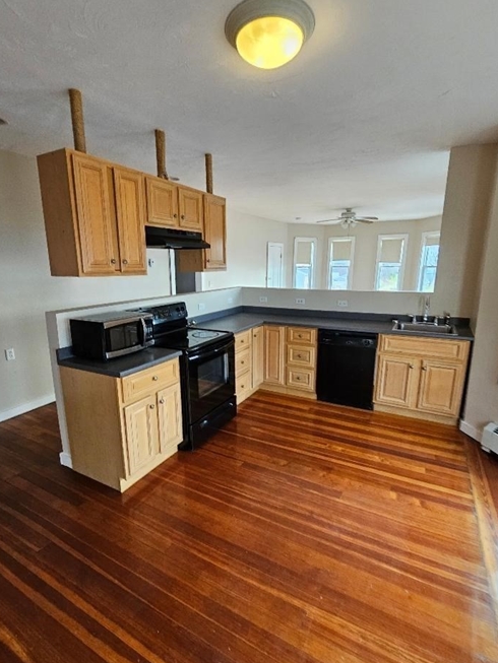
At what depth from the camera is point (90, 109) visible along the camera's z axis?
96.9 inches

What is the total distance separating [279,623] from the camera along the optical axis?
1.46m

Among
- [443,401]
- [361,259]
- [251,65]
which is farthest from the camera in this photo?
[361,259]

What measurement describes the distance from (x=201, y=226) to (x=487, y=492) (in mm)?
3246

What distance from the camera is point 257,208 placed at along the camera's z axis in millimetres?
7068

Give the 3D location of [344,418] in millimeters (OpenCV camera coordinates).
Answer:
(997, 925, 3499)

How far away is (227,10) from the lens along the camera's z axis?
1.57 meters

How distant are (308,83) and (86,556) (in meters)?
3.02

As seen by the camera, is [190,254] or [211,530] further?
[190,254]

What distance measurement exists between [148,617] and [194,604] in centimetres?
21

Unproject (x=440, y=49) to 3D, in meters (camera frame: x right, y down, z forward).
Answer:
(0.97, -1.42, 1.81)

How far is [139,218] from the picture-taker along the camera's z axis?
2.76m

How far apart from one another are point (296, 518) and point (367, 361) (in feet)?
6.52

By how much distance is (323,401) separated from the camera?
3912 millimetres

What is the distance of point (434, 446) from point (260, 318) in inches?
93.9

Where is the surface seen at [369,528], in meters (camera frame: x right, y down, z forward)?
(0.74, 1.22, 2.01)

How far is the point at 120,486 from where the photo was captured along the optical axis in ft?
7.82

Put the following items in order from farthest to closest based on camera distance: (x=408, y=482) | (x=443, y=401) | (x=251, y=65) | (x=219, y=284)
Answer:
(x=219, y=284) > (x=443, y=401) > (x=408, y=482) > (x=251, y=65)

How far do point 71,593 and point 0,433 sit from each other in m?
2.25

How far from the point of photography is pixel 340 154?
11.5 ft

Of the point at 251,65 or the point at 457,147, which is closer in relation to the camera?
the point at 251,65

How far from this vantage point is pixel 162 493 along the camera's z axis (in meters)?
2.36

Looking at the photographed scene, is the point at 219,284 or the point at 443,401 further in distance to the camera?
the point at 219,284
